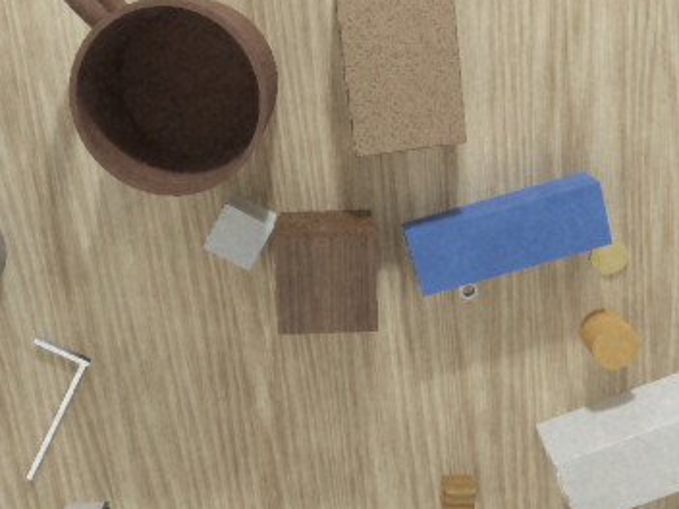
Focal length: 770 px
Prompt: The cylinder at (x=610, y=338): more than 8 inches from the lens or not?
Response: yes

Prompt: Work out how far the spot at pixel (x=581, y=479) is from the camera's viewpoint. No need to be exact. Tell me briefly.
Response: Close to 16 inches.

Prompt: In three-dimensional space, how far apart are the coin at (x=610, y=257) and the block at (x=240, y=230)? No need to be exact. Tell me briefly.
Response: 8 inches

